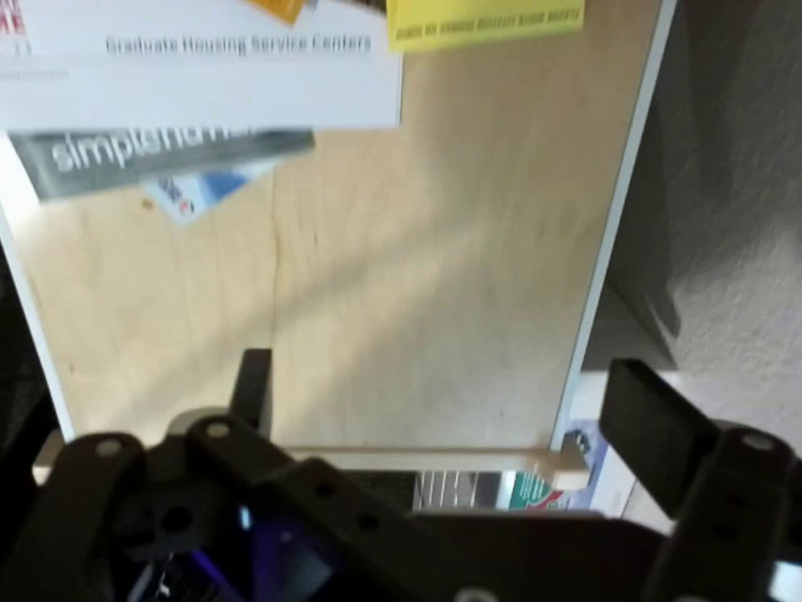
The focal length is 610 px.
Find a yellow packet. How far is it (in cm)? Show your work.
Pixel: (416, 30)
Endpoints: (388, 25), (582, 25)
Size in pixels = 582 − 388 = 194 px
Physical size ≈ 9.0 cm
Distance = focal length × physical size / size in pixels = 610 × 9.0 / 194 = 28.3 cm
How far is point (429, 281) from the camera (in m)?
0.364
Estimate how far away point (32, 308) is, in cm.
37.4
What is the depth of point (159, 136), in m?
0.314
